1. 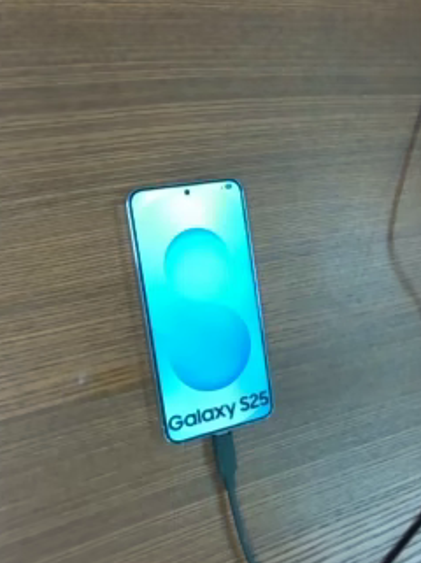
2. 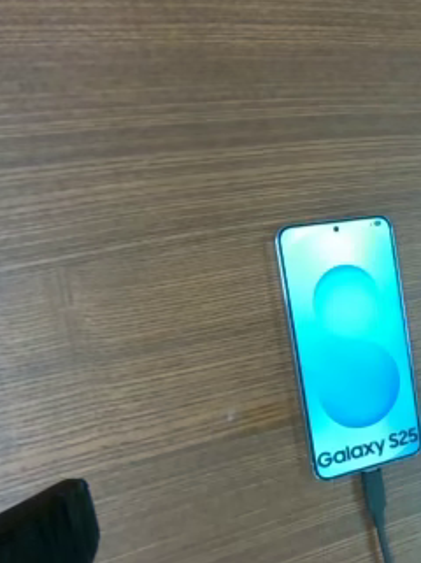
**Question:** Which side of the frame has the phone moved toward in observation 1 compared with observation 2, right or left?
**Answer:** left

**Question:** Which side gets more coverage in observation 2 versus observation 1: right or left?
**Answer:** left

